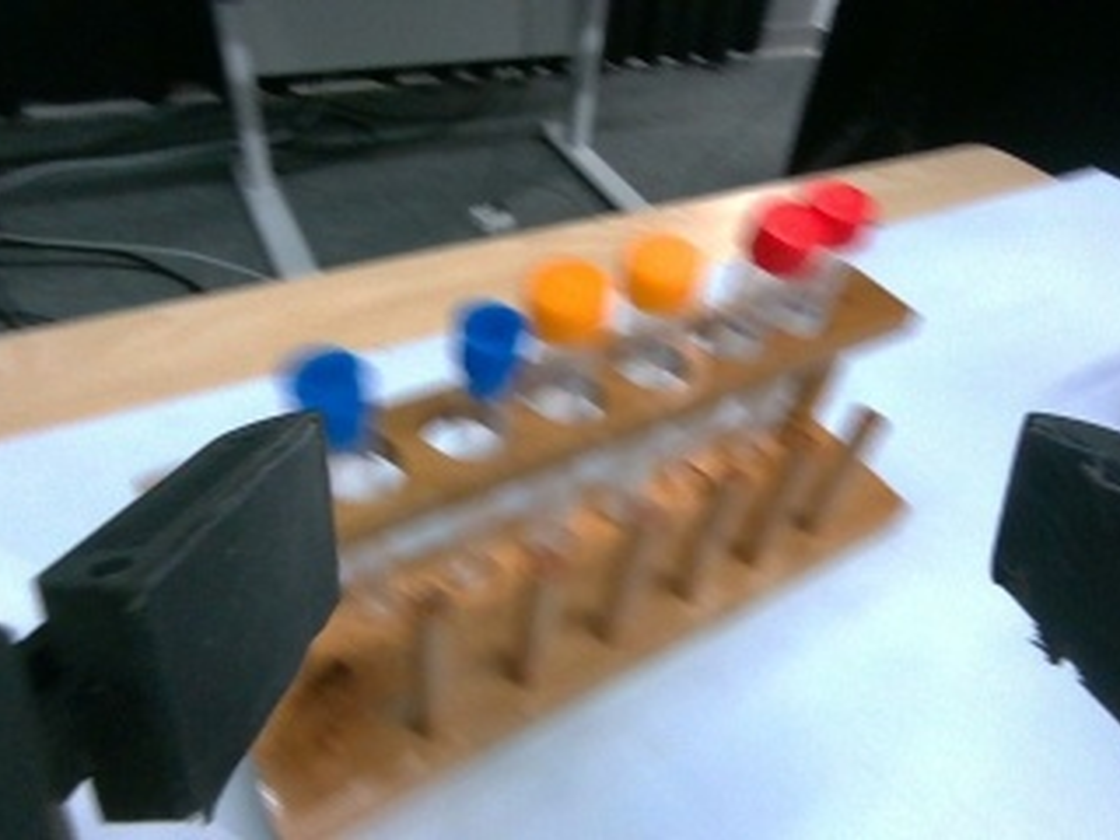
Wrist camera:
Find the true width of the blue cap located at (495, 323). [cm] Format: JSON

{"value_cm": 1.3}

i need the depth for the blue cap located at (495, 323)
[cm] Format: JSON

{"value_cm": 16.7}

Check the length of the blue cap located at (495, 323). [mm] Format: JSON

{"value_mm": 22}

